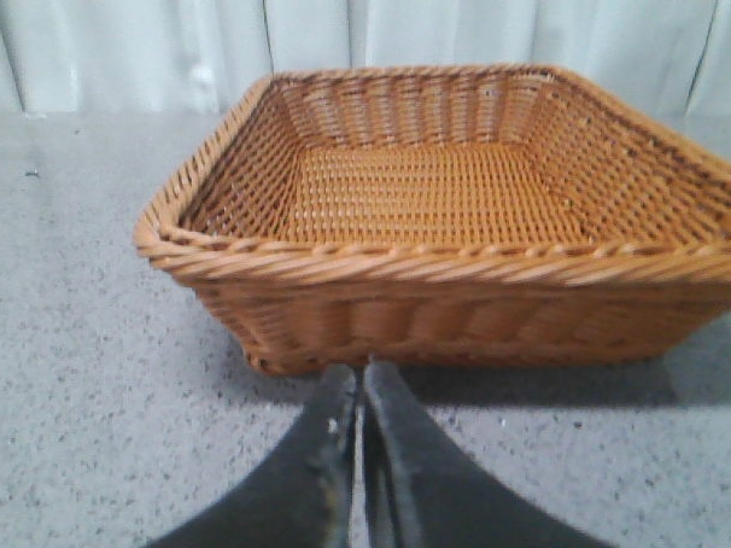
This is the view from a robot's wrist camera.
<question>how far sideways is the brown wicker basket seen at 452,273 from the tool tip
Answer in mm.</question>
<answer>31 right</answer>
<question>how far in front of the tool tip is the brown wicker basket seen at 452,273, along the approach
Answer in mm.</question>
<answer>74</answer>
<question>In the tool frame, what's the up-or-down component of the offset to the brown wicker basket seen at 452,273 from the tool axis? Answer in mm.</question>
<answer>5 up</answer>
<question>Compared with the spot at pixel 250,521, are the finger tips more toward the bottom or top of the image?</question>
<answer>top</answer>
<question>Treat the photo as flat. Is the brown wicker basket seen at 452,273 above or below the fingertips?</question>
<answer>above</answer>
